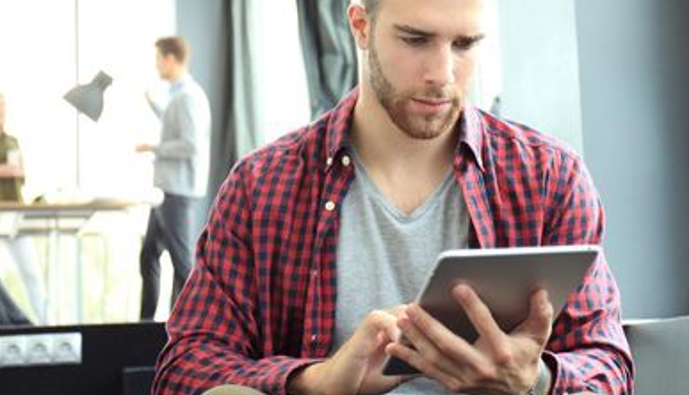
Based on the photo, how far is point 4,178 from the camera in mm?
5981

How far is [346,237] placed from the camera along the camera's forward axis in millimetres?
1471

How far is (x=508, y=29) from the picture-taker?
3456mm

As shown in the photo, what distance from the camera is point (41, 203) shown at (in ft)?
16.2

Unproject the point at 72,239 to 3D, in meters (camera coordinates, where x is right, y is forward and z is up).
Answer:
(-1.19, 5.65, -0.18)

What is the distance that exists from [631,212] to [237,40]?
15.9ft

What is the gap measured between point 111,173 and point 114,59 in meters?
0.67

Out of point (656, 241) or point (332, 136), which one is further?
point (656, 241)

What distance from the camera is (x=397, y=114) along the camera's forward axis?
147 cm

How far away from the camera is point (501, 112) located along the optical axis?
11.5 ft

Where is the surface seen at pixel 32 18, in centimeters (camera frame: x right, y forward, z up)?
(-180, 747, 103)

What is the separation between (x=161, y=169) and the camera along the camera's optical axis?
18.5 ft

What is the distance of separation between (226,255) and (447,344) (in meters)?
0.36

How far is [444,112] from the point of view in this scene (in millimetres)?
1451

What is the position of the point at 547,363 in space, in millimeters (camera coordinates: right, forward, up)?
(206, 1299, -169)

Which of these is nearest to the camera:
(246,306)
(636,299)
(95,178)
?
(246,306)

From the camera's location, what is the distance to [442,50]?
1.44m

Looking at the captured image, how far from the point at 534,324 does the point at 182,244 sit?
4626 millimetres

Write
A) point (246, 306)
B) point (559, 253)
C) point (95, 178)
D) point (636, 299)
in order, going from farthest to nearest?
point (95, 178), point (636, 299), point (246, 306), point (559, 253)

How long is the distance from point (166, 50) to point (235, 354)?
427cm

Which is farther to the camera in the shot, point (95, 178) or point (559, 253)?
point (95, 178)

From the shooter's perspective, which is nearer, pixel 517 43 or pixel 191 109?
pixel 517 43

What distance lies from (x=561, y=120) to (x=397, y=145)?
5.63 ft
